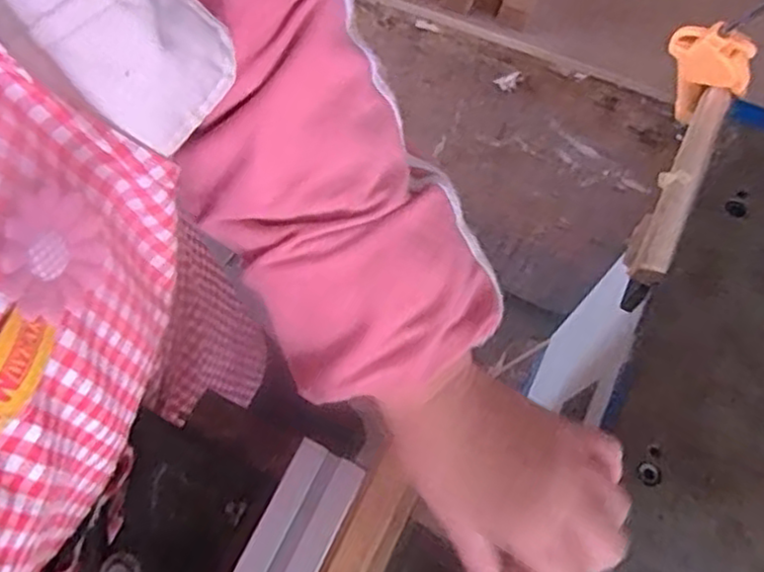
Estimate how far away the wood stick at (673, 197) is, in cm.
52.0
